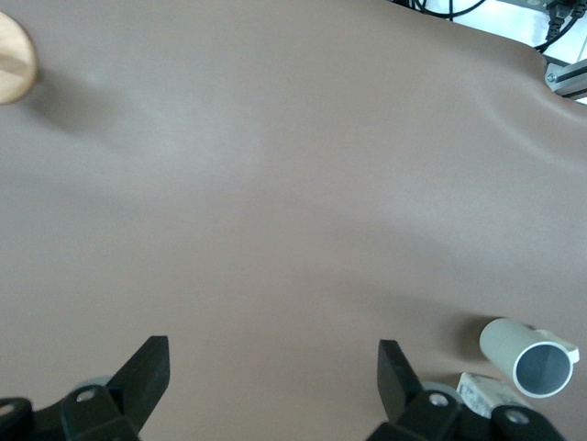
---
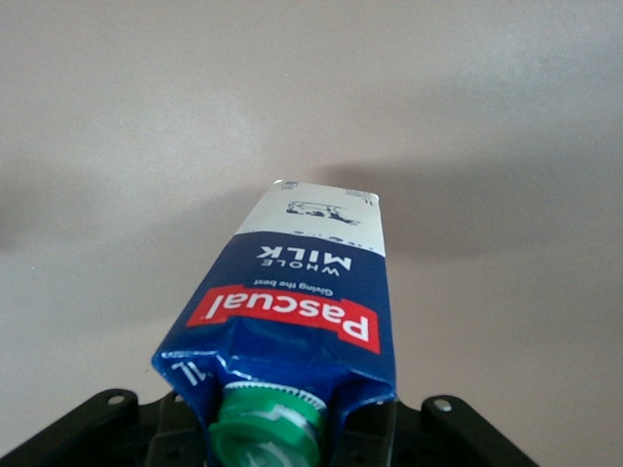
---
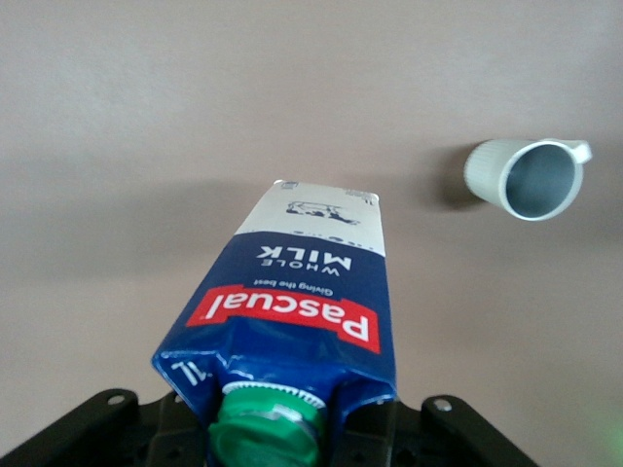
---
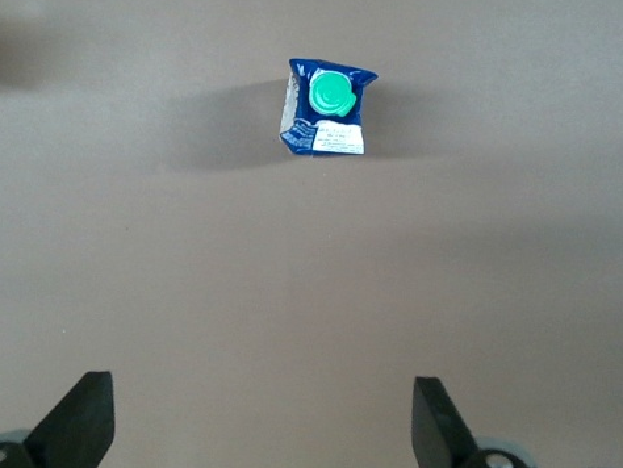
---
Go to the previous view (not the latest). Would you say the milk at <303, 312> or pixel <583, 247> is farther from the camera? Pixel <583, 247>
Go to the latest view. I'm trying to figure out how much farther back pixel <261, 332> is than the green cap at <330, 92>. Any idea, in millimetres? Approx. 256 millimeters
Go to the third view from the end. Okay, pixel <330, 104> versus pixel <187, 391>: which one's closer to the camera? Pixel <187, 391>
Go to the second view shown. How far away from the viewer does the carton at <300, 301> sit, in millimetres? Approx. 112 millimeters
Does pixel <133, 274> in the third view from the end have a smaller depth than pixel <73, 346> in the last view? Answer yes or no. Yes
